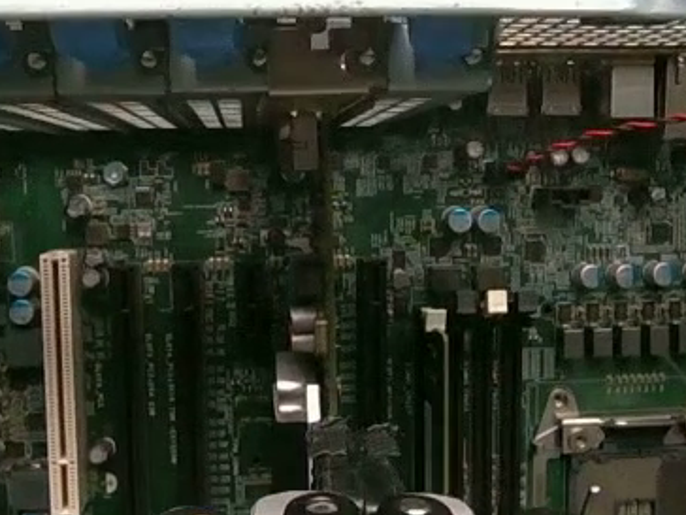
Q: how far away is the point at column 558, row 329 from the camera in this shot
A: Approximately 26.6 cm.
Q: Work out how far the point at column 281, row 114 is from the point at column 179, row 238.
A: Looks like 8.3 cm.
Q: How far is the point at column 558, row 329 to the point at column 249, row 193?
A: About 11.8 cm apart.
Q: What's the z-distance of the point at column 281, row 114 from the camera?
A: Its depth is about 18.0 cm.
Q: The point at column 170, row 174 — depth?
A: The point at column 170, row 174 sits about 24.5 cm away.
